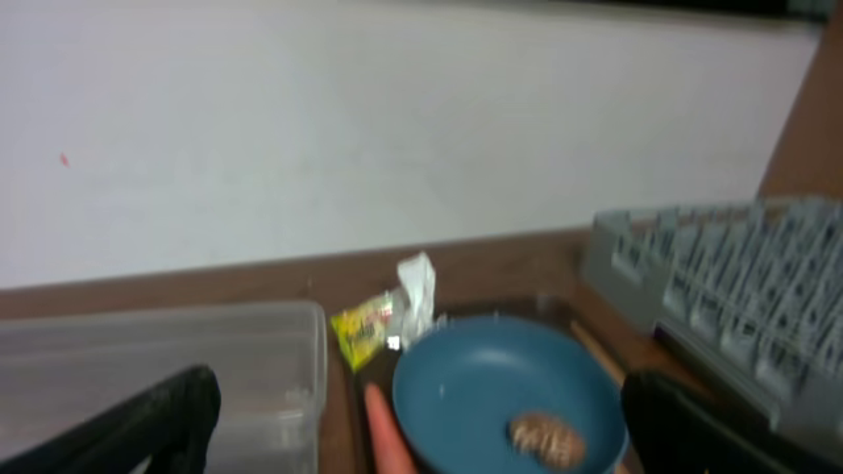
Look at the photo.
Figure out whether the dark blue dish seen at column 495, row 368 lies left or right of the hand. right
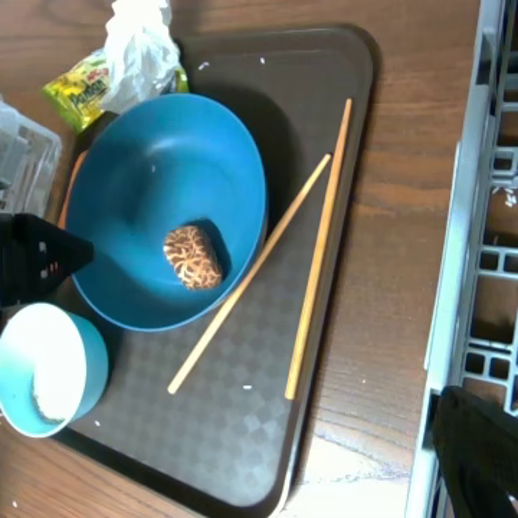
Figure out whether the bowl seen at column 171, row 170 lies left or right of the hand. left
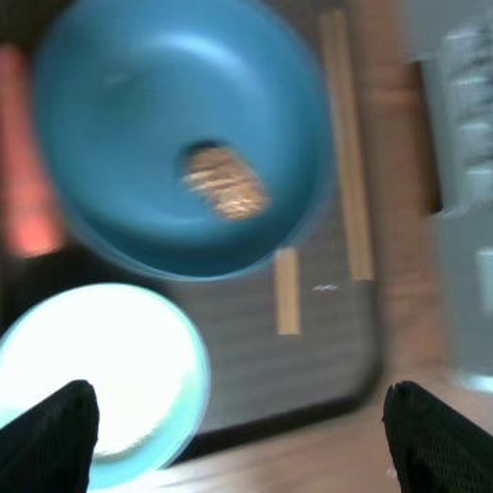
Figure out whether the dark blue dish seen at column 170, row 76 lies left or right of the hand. left
